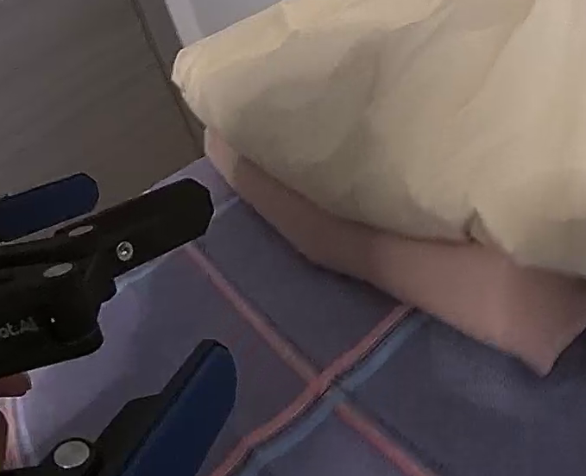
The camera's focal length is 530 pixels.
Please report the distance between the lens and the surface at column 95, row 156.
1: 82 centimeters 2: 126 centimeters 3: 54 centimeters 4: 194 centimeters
2

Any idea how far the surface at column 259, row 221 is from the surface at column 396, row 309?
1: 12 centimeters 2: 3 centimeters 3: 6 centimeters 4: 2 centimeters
1

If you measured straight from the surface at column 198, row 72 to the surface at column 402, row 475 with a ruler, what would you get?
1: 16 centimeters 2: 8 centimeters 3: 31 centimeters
3

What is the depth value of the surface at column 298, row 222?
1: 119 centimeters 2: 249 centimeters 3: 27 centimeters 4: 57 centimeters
3

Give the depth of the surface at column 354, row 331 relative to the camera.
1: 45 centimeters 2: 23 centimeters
2

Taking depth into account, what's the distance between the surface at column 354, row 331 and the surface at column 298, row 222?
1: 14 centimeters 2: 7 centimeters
2

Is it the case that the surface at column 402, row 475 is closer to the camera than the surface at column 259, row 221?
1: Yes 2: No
1

